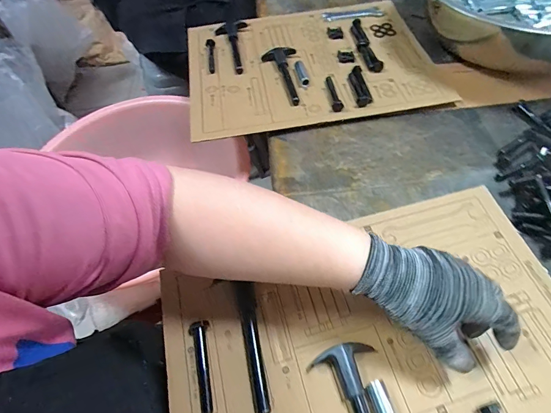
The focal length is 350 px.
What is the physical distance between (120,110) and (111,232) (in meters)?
0.523

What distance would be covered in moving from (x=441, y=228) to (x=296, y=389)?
0.226 m

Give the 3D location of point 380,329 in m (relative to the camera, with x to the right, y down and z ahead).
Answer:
(0.098, 0.116, 0.324)

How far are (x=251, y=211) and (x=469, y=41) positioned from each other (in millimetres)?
485

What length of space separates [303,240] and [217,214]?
2.66 inches

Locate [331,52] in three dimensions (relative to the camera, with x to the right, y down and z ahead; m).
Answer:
(0.094, -0.259, 0.585)

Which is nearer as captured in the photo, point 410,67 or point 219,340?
point 219,340

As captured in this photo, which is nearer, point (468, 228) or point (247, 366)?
point (247, 366)

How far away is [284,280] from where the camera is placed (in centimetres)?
28.1

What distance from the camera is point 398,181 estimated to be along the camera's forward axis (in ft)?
1.395

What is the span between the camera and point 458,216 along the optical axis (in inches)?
15.11

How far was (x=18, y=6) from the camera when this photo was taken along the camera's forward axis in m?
1.553

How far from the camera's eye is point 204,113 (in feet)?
1.753

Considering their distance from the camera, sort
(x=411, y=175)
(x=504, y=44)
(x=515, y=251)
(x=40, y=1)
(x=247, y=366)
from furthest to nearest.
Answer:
(x=40, y=1)
(x=504, y=44)
(x=411, y=175)
(x=515, y=251)
(x=247, y=366)

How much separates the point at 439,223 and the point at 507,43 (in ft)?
1.042

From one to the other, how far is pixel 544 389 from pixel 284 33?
2.047 ft

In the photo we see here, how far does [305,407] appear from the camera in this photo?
293mm

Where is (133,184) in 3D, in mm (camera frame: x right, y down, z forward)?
(-98, -15, 247)

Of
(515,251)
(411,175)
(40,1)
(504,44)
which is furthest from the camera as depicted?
(40,1)

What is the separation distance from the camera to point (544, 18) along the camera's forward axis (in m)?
0.577

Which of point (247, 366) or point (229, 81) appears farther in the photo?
point (229, 81)

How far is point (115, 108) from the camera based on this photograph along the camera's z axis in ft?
2.193

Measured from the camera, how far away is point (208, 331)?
33.1 centimetres
